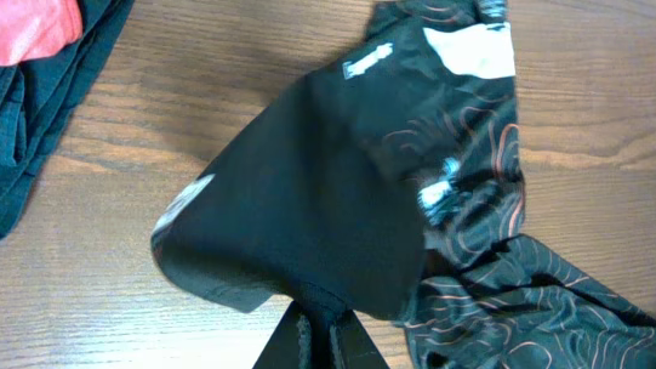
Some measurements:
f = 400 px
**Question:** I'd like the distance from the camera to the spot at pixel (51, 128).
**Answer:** ~10.7 inches

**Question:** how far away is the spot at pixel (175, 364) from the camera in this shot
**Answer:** ~11.3 inches

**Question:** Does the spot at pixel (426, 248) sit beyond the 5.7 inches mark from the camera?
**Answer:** yes

